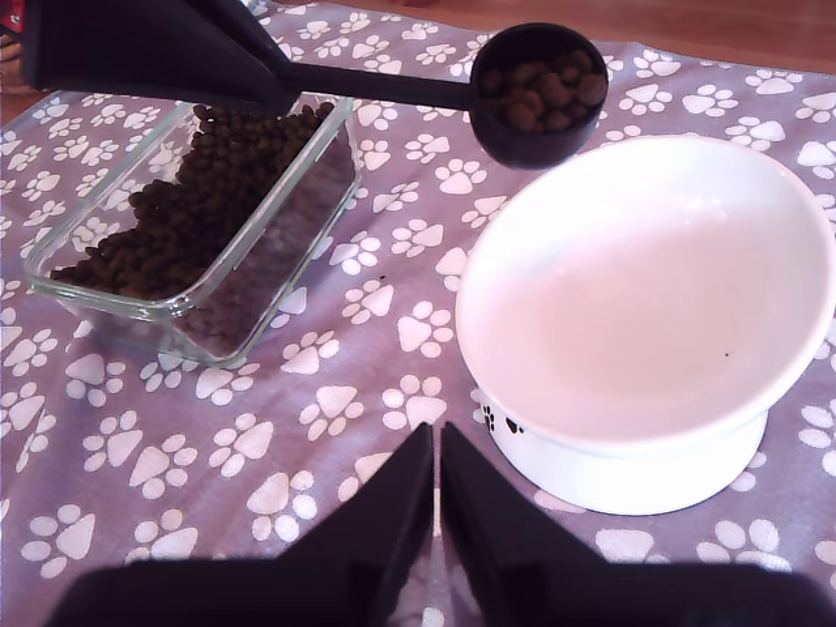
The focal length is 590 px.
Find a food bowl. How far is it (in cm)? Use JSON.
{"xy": [645, 301], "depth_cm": 23.7}
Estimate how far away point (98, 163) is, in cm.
48.1
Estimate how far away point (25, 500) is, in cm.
27.7
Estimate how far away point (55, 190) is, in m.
0.47
